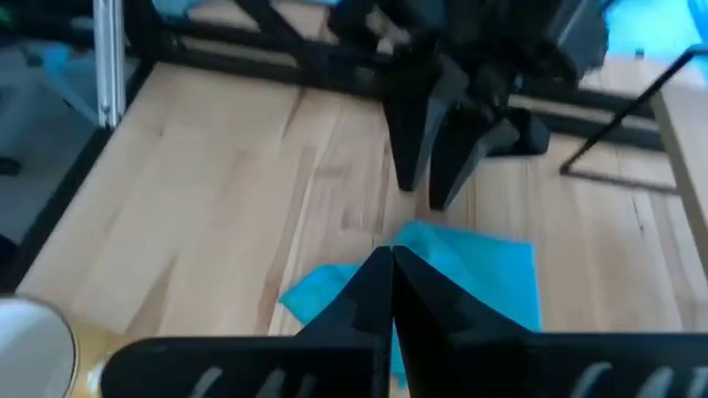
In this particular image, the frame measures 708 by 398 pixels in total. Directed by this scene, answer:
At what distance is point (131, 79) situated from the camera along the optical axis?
433 millimetres

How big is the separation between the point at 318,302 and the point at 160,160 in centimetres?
23.5

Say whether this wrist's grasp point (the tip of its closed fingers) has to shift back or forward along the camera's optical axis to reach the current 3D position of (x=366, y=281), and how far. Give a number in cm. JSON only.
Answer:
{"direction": "back", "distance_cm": 3.0}

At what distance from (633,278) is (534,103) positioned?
0.239 m

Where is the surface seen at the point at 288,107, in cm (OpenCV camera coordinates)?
(-9.0, -11.3, 44.2)

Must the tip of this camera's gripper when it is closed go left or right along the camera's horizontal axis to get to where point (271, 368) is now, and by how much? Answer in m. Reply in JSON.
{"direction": "left", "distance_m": 0.019}

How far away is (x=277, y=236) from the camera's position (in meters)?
0.362

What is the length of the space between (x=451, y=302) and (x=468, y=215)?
13.31 inches

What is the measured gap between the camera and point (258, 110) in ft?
1.434

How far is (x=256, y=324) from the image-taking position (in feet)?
1.051

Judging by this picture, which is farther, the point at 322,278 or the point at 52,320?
the point at 322,278

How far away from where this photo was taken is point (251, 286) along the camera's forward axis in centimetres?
33.6

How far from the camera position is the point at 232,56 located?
46.1 cm

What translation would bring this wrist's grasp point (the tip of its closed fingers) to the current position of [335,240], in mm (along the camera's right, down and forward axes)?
(-36, 23, 256)

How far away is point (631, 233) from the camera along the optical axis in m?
0.398

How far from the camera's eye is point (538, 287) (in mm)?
359

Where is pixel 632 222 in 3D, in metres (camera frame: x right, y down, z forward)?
(0.309, 0.027, 0.406)

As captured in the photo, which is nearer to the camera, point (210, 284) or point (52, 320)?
point (52, 320)

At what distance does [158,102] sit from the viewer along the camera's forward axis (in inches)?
16.91

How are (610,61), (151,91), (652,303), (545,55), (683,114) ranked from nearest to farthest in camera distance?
(545,55) < (683,114) < (652,303) < (151,91) < (610,61)

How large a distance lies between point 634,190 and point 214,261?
482 millimetres

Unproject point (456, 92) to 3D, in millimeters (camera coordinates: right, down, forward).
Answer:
(57, -64, 215)

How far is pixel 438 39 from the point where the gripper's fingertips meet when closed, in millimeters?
157

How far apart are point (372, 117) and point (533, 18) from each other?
268mm

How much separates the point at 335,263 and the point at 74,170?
0.968ft

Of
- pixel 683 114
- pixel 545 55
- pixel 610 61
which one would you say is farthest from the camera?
pixel 610 61
